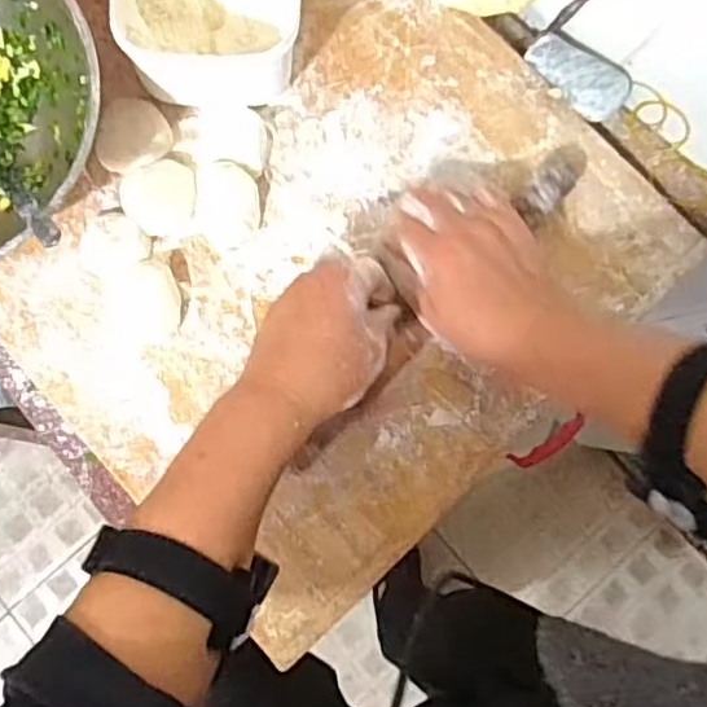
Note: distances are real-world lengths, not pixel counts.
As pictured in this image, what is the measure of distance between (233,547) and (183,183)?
249mm

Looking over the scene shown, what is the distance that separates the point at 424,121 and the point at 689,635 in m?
1.051

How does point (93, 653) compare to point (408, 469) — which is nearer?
point (93, 653)

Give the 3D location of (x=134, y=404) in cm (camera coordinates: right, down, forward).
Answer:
(-14.4, 3.3, 48.3)

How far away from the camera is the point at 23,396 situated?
0.521 metres

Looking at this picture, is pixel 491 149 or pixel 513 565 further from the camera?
pixel 513 565

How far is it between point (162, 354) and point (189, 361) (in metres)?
0.019

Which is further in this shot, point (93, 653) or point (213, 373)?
point (213, 373)

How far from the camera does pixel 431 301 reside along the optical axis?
17.84 inches

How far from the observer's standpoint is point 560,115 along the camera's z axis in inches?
20.54

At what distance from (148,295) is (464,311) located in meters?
0.204

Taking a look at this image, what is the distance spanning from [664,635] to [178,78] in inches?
46.02

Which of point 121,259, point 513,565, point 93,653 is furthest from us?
point 513,565

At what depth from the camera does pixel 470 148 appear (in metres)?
0.516

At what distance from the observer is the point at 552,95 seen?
0.521 metres

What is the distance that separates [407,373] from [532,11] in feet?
0.934

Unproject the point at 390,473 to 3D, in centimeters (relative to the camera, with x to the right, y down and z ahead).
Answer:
(2.3, 7.7, 50.0)

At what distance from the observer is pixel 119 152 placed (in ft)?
1.580

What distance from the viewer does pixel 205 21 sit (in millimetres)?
486

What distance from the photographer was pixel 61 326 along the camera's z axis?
483 millimetres

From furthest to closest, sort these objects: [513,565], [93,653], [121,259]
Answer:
[513,565] > [121,259] > [93,653]

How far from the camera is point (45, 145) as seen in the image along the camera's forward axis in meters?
0.480

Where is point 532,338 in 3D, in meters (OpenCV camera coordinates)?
(0.105, -0.010, 0.454)
